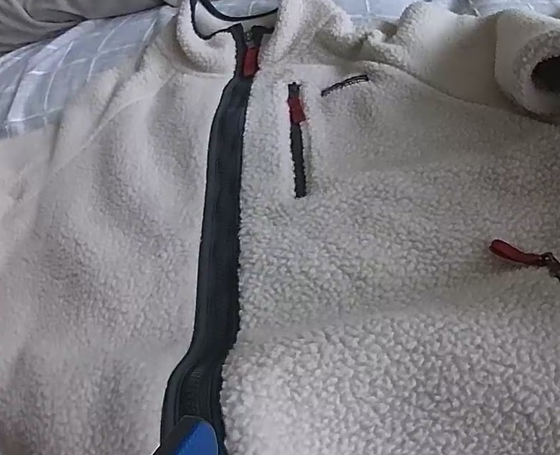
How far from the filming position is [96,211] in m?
0.360

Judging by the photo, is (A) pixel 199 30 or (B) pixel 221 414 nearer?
(B) pixel 221 414

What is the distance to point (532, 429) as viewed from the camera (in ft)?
0.516

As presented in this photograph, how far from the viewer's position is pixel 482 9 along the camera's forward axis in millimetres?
446

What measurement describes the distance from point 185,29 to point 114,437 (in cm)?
43.3

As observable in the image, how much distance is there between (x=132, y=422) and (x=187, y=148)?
0.828ft

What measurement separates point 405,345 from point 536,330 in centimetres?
6.8

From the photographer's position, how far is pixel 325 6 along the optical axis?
431mm

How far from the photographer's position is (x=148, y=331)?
26.4 centimetres

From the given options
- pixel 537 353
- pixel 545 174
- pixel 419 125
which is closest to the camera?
pixel 537 353

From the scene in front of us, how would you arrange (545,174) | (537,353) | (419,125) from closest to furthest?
(537,353) → (545,174) → (419,125)

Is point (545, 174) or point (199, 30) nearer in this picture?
point (545, 174)

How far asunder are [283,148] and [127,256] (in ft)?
0.481

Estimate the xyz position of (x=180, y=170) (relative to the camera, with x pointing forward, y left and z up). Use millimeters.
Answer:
(371, 86, 48)

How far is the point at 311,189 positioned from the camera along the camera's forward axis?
319mm

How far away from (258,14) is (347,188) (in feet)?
1.013

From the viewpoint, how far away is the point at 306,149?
35.1 cm

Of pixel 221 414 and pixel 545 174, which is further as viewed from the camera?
pixel 545 174

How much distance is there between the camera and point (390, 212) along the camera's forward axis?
0.914 feet

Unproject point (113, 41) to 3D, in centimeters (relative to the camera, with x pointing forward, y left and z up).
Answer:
(52.9, 23.3, 24.5)

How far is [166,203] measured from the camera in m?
0.347

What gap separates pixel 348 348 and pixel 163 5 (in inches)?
22.19

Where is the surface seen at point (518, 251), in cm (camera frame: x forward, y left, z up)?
(22.5, -13.3, -1.2)
